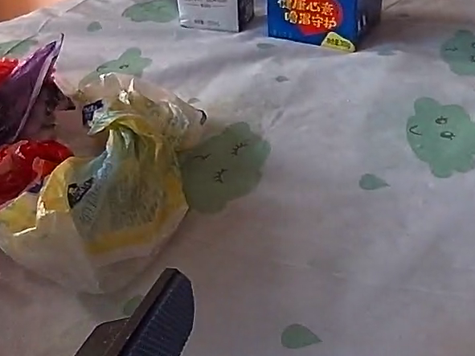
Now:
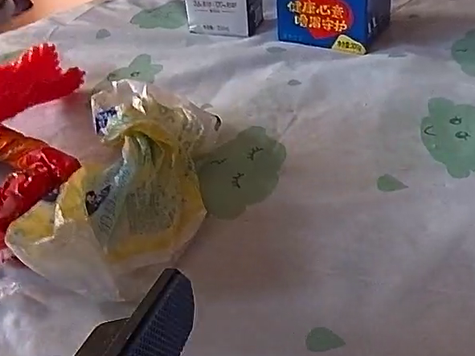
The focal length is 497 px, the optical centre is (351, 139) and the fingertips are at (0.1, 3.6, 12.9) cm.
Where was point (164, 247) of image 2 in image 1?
[145, 240]
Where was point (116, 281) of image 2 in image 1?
[96, 273]
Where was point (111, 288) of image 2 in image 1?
[90, 280]
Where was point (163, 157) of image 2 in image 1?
[146, 151]
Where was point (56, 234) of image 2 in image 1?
[38, 225]
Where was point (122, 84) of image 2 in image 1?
[109, 77]
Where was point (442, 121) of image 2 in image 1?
[428, 121]
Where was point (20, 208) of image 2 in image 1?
[4, 199]
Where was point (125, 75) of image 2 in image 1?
[114, 68]
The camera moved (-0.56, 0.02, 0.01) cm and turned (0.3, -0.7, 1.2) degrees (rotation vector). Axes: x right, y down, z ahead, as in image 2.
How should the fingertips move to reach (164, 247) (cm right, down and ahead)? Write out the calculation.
In image 1: (145, 240)
Lens distortion: too large to triangulate
Depth by eye ≈ 19.0 cm
Right of the camera ≈ -7.7 cm
Down from the camera ≈ 4.4 cm
Offset = (right, down, depth) - fingertips = (-7.7, 4.4, 19.0) - (0.1, 3.6, 12.9) = (-7.8, 0.8, 6.1) cm
If I closed now, would that point be between the fingertips? no
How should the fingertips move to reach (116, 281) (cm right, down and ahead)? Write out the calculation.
In image 1: (96, 273)
Lens distortion: too large to triangulate
Depth by eye ≈ 16.8 cm
Right of the camera ≈ -8.9 cm
Down from the camera ≈ 5.4 cm
Offset = (right, down, depth) - fingertips = (-8.9, 5.4, 16.8) - (0.1, 3.6, 12.9) = (-9.0, 1.8, 3.9) cm
If I closed now, would that point be between the fingertips? no
